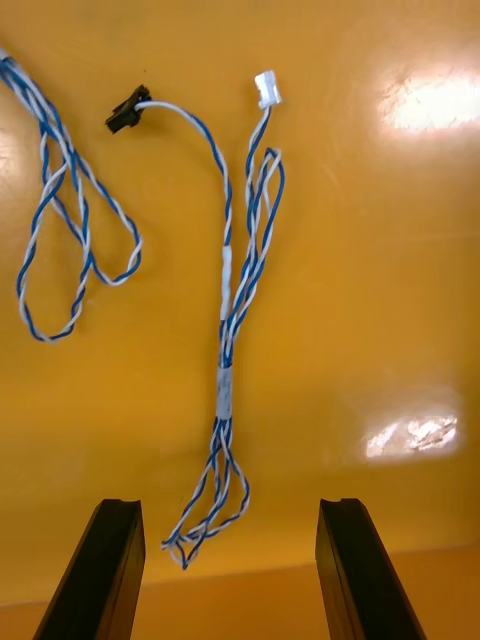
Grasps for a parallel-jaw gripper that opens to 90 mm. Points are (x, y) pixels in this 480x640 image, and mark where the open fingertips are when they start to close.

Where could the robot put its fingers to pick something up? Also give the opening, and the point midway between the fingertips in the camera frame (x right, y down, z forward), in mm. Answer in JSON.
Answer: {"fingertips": [[159, 186], [193, 53]], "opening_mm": 34, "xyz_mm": [-15, -53, 106]}

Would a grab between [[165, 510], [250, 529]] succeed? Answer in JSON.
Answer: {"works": true}

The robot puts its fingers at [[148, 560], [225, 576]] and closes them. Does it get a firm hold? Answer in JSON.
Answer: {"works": false, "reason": "misses"}

